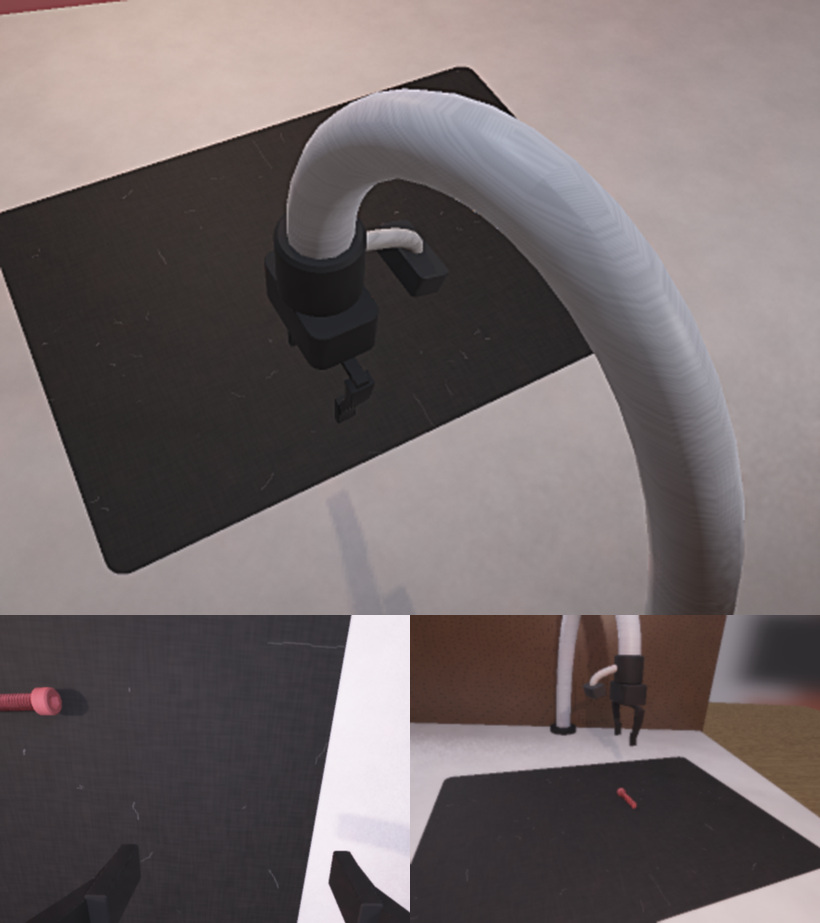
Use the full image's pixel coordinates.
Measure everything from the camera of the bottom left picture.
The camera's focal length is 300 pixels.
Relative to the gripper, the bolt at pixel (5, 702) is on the left.
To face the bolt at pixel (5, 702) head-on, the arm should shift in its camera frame up.
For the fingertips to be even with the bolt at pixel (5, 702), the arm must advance 6.9 centimeters.
